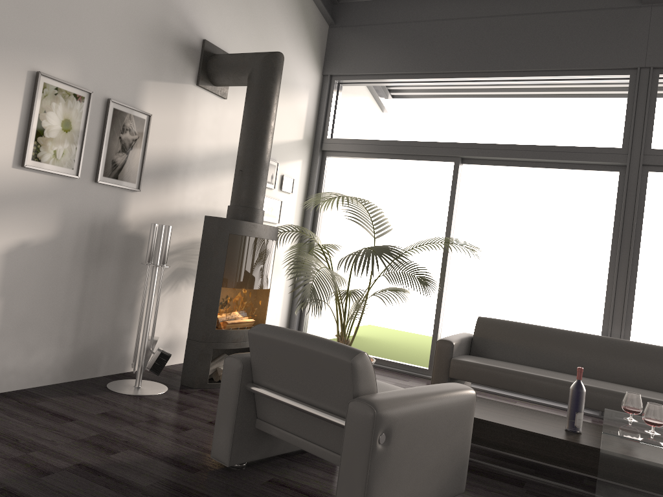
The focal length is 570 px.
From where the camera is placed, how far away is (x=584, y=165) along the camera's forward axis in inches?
209

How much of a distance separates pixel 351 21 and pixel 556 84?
2.62m

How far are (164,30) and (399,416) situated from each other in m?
3.36

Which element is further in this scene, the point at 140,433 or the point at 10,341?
the point at 10,341

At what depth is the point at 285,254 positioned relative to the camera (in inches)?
242

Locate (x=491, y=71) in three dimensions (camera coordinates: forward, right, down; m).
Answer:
(5.65, 1.58, -1.52)

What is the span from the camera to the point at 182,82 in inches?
178

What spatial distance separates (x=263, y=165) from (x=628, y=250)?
10.5 feet

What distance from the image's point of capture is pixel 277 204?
19.3ft

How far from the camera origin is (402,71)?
6044mm

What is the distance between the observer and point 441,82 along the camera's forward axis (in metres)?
6.02

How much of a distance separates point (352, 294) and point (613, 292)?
7.73 ft

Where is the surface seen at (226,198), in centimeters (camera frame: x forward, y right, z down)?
(515, -95, -25)

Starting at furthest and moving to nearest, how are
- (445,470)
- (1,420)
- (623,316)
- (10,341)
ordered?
(623,316)
(10,341)
(1,420)
(445,470)

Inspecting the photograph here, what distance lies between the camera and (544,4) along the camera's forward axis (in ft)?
17.9

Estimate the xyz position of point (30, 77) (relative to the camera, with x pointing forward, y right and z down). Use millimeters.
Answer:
(3387, -1775, -880)

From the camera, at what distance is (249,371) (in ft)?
8.97

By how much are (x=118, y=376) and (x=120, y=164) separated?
5.00 ft

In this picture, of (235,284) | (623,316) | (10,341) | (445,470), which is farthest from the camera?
(623,316)

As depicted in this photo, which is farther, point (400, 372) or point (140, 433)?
point (400, 372)

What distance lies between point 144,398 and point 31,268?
108 cm

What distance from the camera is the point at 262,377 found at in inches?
106

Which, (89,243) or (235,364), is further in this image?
(89,243)
